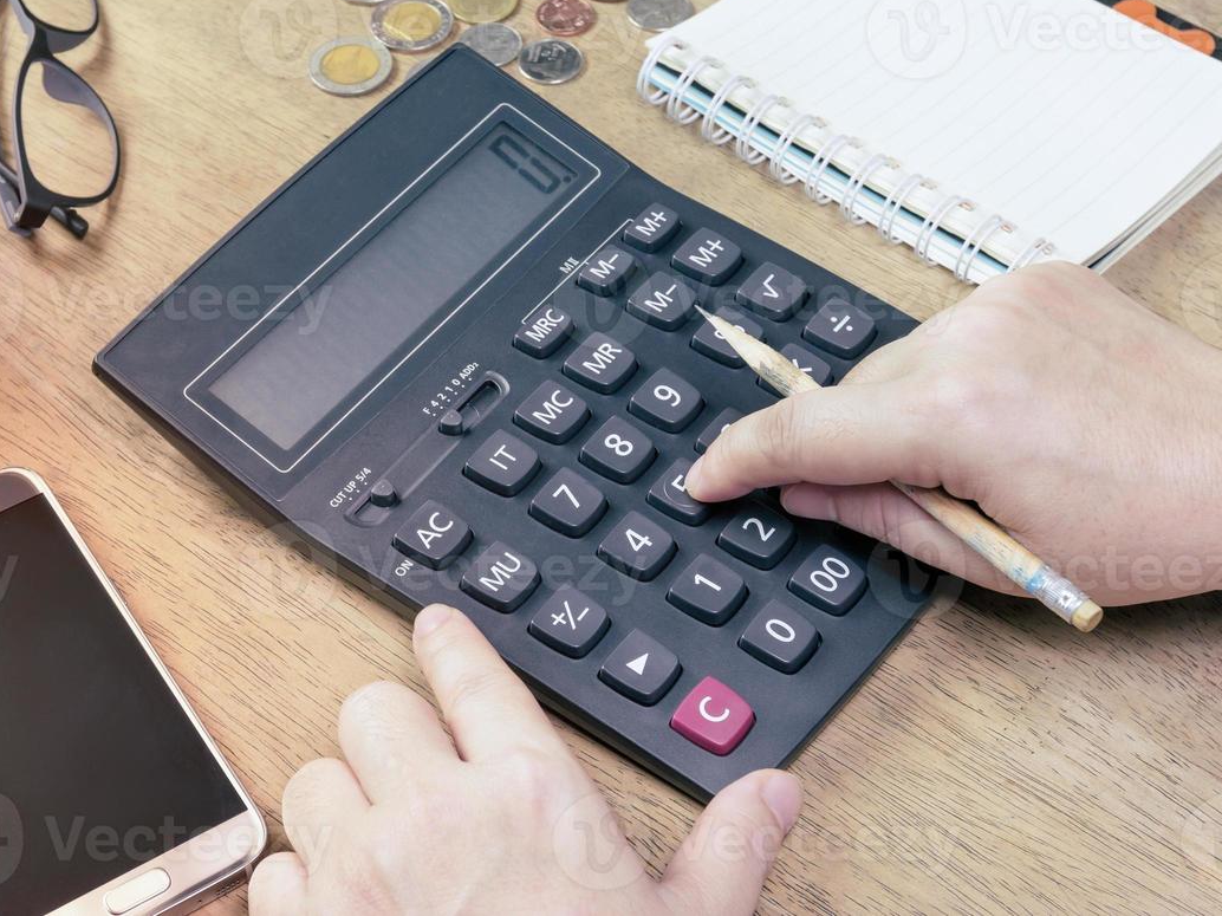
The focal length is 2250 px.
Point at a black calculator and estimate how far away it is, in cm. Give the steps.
Pixel: (532, 415)
Opposite edges: (268, 199), (858, 679)
Size in pixels = √((858 − 268)² + (679 − 199)²) = 761 px
True size ≈ 22.1 cm
Distance from the camera = focal length × true size / size in pixels = 2250 × 22.1 / 761 = 65.3 cm
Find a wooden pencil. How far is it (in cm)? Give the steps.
Pixel: (934, 500)
Opposite edges: (697, 309), (1097, 624)
Size in pixels = √((1097 − 697)² + (624 − 309)²) = 509 px
True size ≈ 13.6 cm
Distance from the camera = focal length × true size / size in pixels = 2250 × 13.6 / 509 = 60.1 cm
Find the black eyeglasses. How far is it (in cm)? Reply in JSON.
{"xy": [56, 91], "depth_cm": 76.4}
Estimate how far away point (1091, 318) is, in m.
0.630
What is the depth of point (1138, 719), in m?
0.601
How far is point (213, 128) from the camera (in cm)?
75.7
